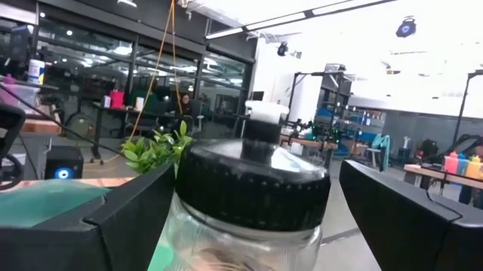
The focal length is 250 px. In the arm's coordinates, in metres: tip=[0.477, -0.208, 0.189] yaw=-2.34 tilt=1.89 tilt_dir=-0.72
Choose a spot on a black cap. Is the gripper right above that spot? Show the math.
Black cap: at (266, 194)
Spot straight below the gripper: (264, 175)
Error right in the image ≈ -0.001 m
Error up in the image ≈ -0.018 m
Image right, in the arm's axes = (cos(yaw), sin(yaw)) = (cos(-2.34), sin(-2.34)) = (-0.696, -0.718)
Image up, in the arm's axes = (-sin(yaw), cos(yaw)) = (0.718, -0.696)
Move = error right × image right + error up × image up = -0.001 × (-0.696, -0.718) + (-0.018) × (0.718, -0.696) = (-0.012, 0.013) m
New position = tip + move = (0.477, -0.208) + (-0.012, 0.013) = (0.465, -0.195) m
Length of the move = √((-0.012)² + 0.013²) = 0.018 m
Lined up (within 0.02 m)? 0.018 < 0.02, so yes
